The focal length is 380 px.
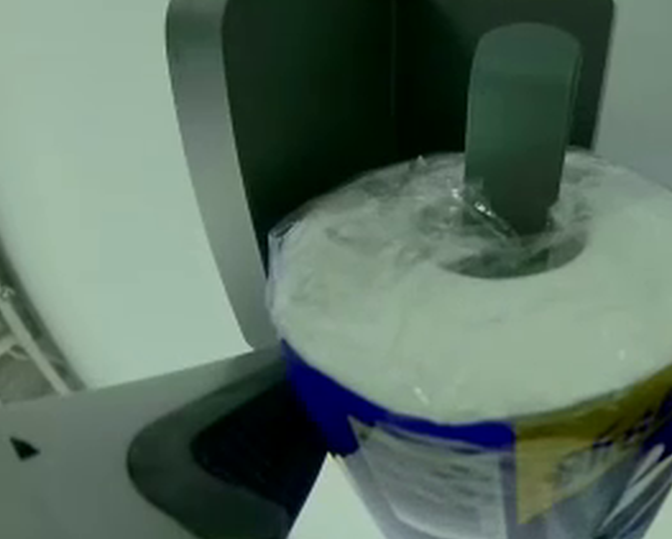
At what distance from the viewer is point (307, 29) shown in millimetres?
91

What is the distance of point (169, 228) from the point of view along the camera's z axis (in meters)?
0.346

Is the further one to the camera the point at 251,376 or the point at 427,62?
the point at 427,62

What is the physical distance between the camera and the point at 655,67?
0.284 ft

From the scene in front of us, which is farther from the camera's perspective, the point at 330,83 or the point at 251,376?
the point at 330,83

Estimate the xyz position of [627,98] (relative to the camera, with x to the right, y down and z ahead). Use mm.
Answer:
(99, -58, 99)

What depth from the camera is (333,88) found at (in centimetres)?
10.6

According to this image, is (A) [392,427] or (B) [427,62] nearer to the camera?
(A) [392,427]

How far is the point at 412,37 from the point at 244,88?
0.264 ft

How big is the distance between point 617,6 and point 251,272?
0.480 feet

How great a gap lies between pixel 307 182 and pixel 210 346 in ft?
1.147

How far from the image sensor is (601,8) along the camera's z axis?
8.5cm

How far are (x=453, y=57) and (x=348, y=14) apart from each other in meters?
0.046

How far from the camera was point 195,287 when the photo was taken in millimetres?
377

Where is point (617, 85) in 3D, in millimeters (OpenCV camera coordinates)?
(94, -62, 98)

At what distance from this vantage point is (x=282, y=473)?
0.264 feet

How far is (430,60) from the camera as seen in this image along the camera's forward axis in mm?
128
